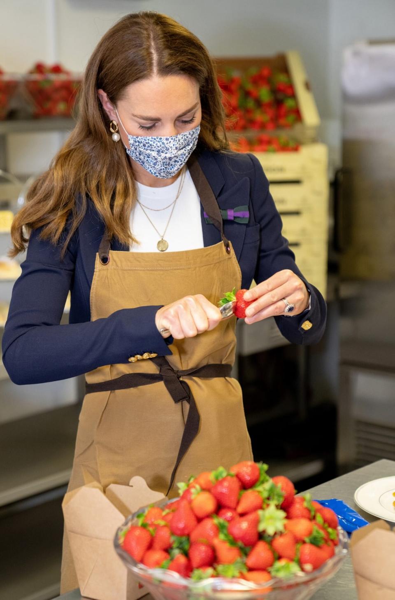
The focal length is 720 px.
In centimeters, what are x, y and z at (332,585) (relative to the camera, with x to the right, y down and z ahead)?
(20, 42, 105)

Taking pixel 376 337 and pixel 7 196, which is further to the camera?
pixel 376 337

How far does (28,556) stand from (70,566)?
125cm

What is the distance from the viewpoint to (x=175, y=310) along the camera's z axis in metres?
1.17

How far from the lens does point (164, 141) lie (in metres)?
1.35

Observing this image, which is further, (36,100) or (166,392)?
(36,100)

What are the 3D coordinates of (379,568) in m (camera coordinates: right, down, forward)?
(0.22, 0.32, 0.85)

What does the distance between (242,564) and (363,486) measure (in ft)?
1.98

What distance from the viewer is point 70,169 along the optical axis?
1.43 meters

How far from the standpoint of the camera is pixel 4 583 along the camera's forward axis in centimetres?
231

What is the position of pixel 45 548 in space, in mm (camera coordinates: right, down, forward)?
(-531, 868, 2500)

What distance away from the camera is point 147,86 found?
4.31 ft

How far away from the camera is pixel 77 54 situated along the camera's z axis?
10.0 ft

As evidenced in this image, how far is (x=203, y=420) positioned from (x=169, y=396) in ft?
0.28

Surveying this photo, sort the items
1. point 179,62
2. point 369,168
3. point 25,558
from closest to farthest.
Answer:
1. point 179,62
2. point 25,558
3. point 369,168

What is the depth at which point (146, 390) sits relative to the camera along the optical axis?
1.39m

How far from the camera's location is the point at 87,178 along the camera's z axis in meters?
1.44

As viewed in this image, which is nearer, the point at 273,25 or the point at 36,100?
the point at 36,100

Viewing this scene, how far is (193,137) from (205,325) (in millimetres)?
444

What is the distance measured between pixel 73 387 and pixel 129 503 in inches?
67.0

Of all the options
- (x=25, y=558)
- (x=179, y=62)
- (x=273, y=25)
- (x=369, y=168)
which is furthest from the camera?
(x=273, y=25)

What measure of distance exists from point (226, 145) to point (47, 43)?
5.54 ft

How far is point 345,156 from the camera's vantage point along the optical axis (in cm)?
309
